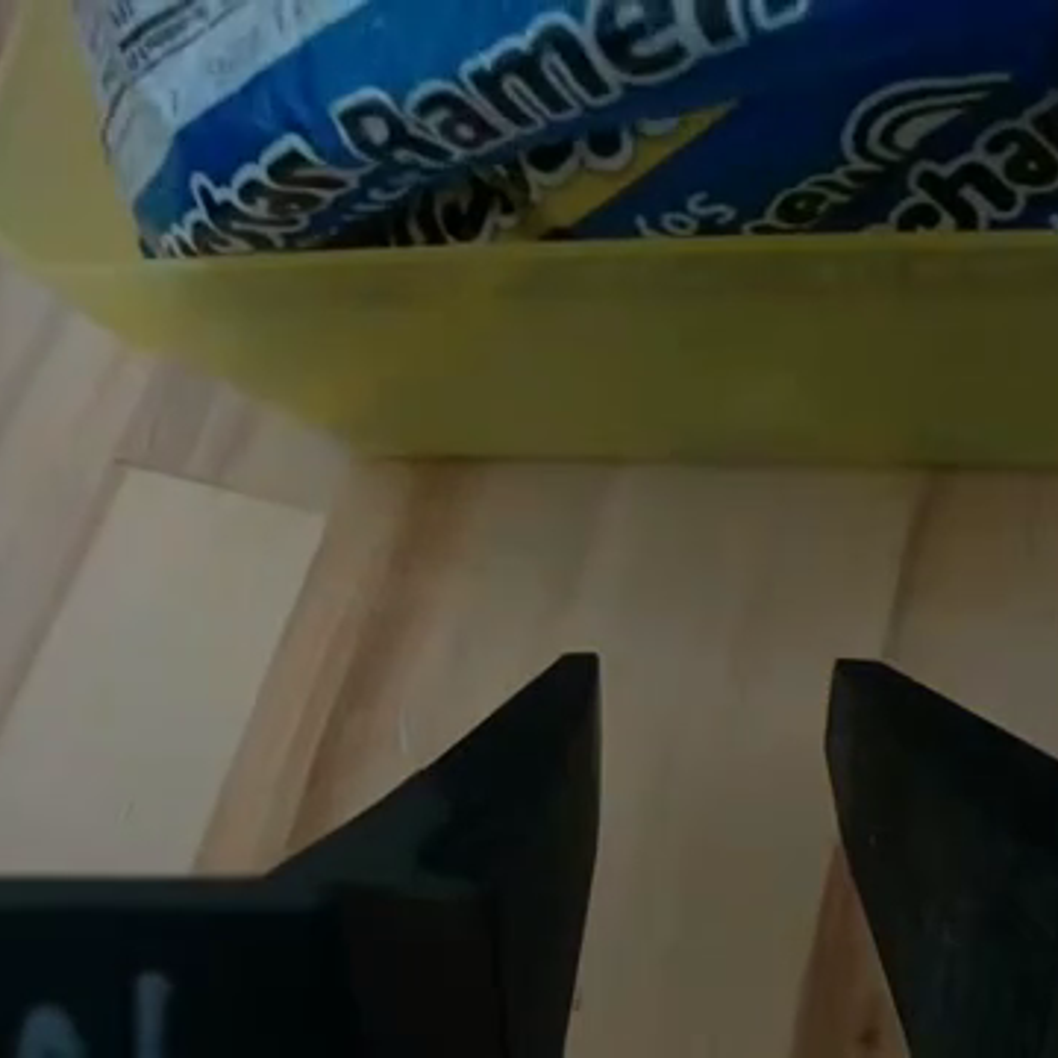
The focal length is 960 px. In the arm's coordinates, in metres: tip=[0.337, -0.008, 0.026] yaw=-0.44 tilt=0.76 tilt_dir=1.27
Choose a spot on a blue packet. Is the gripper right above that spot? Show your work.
Blue packet: pixel (295, 107)
Spot straight below the gripper: (736, 748)
Error right in the picture ≈ -0.036 m
Error up in the picture ≈ 0.046 m
Picture right, in the arm's axes = (cos(yaw), sin(yaw)) = (cos(-0.44), sin(-0.44)) = (0.905, -0.426)
Picture up, in the arm's axes = (-sin(yaw), cos(yaw)) = (0.426, 0.905)
Move = error right · picture right + error up · picture up = -0.036 · (0.905, -0.426) + 0.046 · (0.426, 0.905) = (-0.013, 0.057) m
New position = tip + move = (0.337, -0.008) + (-0.013, 0.057) = (0.324, 0.049) m
Distance to move = √((-0.013)² + 0.057²) = 0.058 m
Lined up (within 0.02 m)? 0.058 ≥ 0.02, so no
